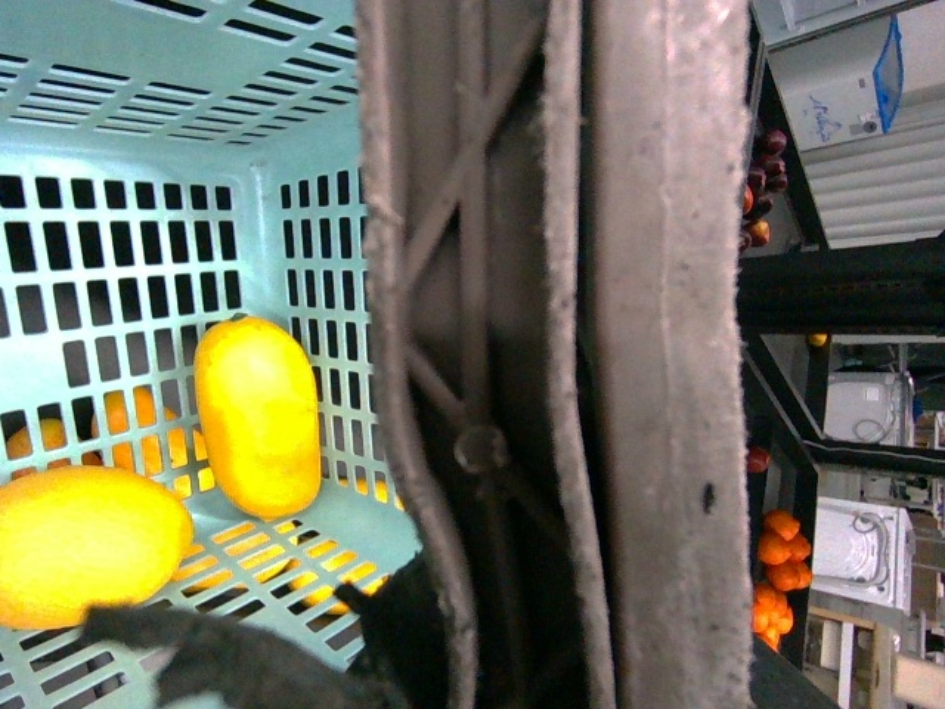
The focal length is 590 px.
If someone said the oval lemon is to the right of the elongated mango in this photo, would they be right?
No
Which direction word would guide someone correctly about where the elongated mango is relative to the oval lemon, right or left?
Right
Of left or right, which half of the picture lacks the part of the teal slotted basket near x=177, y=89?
Right
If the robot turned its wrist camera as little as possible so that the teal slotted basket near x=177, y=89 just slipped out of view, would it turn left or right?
Right
